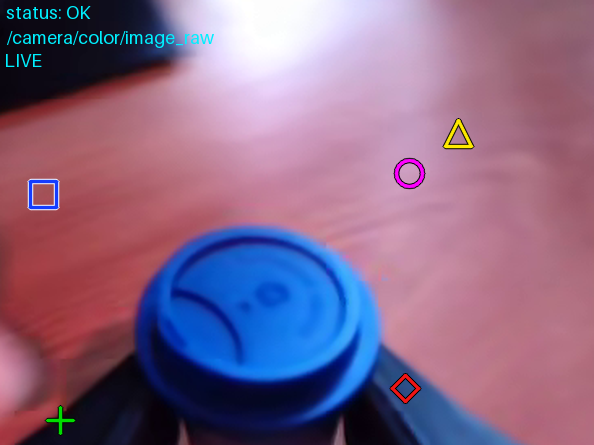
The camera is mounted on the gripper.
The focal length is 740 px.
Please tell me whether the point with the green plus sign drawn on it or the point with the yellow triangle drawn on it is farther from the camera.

the point with the yellow triangle drawn on it

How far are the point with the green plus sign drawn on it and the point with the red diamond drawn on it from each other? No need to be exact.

approximately 5 centimeters

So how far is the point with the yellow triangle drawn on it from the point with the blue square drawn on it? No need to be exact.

approximately 19 centimeters

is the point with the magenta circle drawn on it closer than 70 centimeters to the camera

yes

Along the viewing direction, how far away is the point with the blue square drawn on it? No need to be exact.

approximately 30 centimeters

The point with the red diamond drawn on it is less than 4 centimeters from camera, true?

no

